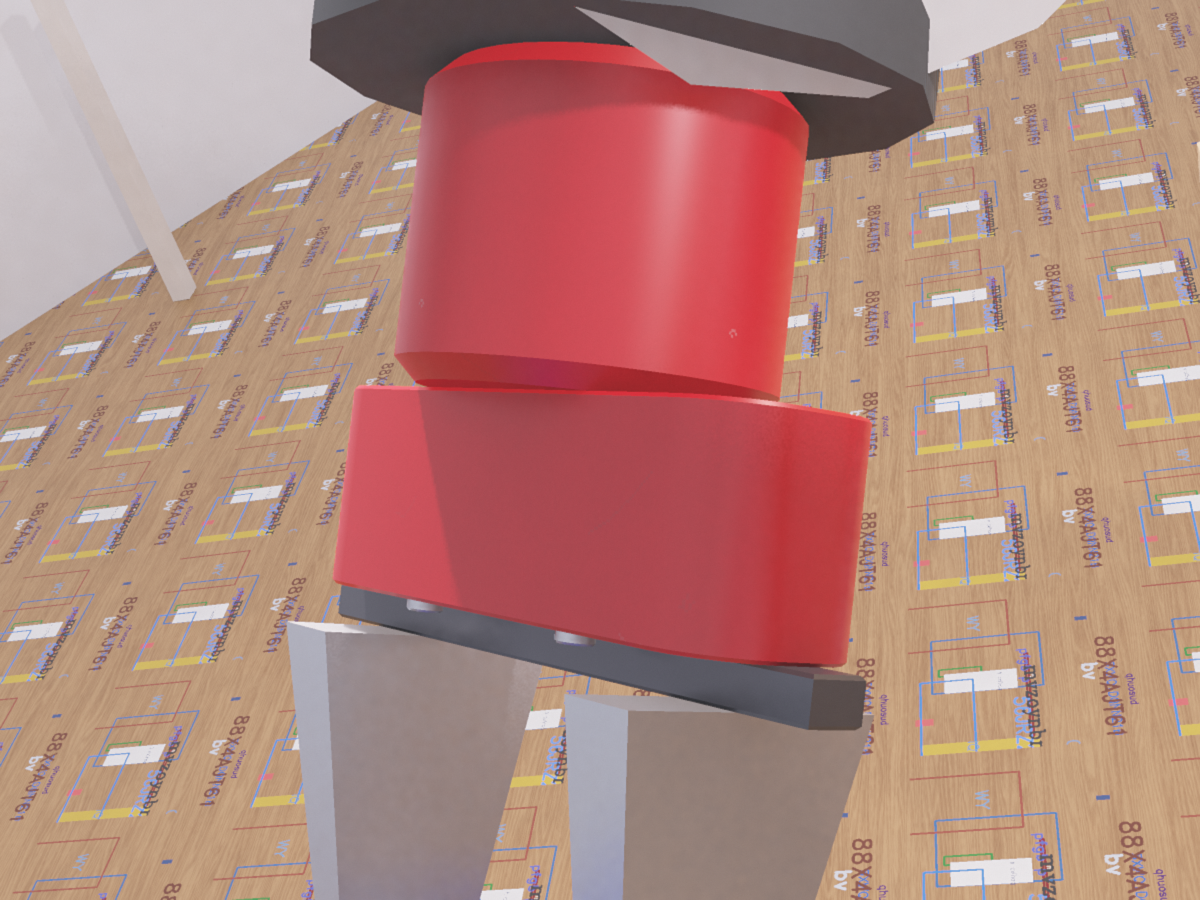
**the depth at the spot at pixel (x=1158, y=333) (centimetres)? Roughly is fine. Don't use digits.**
Two hundred thirty-nine centimetres.

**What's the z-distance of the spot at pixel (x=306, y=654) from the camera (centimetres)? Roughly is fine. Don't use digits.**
Twenty-four centimetres.

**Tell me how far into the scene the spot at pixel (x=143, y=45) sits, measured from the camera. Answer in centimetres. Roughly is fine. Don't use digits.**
Three hundred forty-one centimetres.

